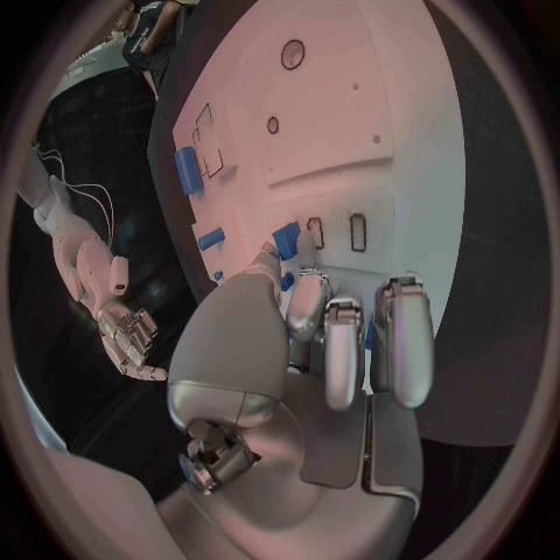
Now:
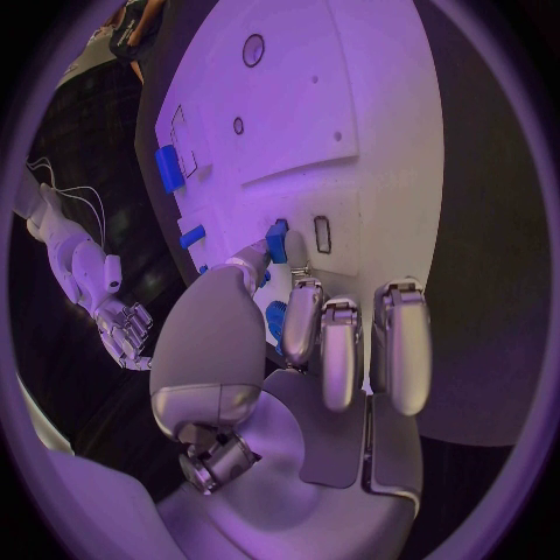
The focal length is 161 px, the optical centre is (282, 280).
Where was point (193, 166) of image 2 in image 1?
[218, 165]
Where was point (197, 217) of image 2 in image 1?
[215, 221]
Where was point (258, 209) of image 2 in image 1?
[289, 209]
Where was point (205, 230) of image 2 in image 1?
[224, 233]
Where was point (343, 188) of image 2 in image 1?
[380, 187]
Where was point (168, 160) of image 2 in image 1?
[187, 161]
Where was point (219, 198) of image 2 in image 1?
[243, 200]
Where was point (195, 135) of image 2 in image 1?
[222, 135]
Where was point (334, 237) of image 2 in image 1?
[370, 235]
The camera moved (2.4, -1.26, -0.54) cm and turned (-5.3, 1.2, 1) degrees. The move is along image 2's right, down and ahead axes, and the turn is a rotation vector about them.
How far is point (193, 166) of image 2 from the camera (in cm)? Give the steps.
Match in image 1: (218, 165)
Lens distortion: too large to triangulate
Depth: about 14.5 cm
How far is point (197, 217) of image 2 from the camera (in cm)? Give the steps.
Match in image 1: (215, 221)
Lens distortion: too large to triangulate
Depth: about 21.1 cm
